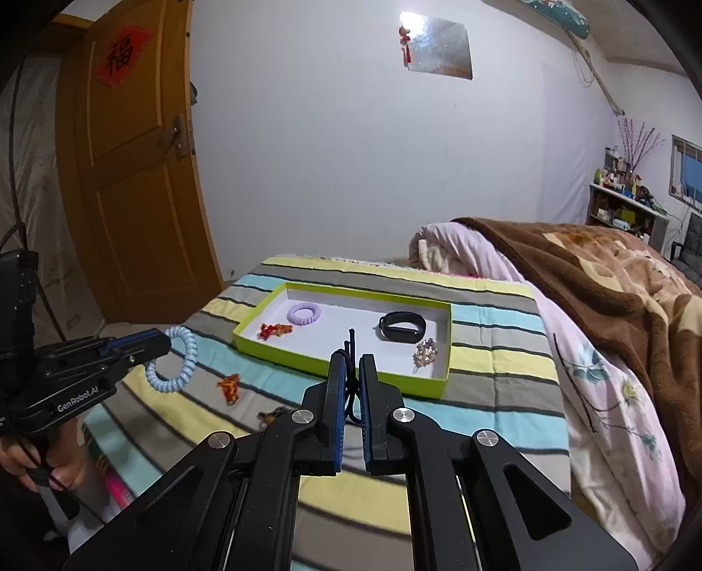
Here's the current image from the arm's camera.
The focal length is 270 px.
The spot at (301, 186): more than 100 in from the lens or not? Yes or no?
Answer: No.
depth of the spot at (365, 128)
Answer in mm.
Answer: Around 1172 mm.
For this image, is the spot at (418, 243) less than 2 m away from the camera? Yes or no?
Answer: Yes.
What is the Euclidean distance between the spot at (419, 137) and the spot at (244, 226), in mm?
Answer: Around 1058 mm.
